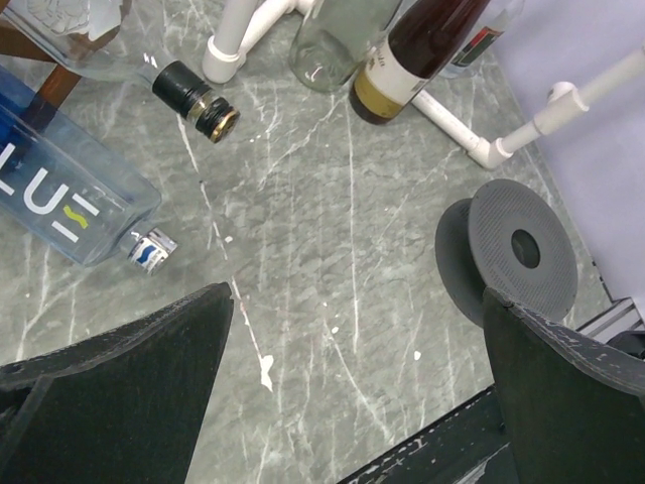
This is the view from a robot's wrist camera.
Looking from the bottom of the picture upward, is the blue-labelled bottle at (23, 155) seen later than the wine bottle at (100, 35)?
no
Suppose the dark bottle at (417, 49) and the blue-labelled bottle at (23, 155) were shifted, keeping their distances from the camera, so it looked straight through both. Which would be in front, the dark bottle at (417, 49) or the blue-labelled bottle at (23, 155)?
the blue-labelled bottle
If my eyes are on the blue-labelled bottle at (23, 155) and I'm where the camera is, should I glance left or right to spot the dark bottle at (417, 49)?
right
Picture this frame reflected across its vertical center line. On which side of the blue-labelled bottle at (23, 155), left or right, does the dark bottle at (417, 49) land?
left
From the wrist camera's view, which side of the wine bottle at (100, 35) faces toward the gripper: left or right?
right
If this image were a map with north pointing down, which of the wine bottle at (100, 35) or the blue-labelled bottle at (23, 155) would lie further north?
the blue-labelled bottle
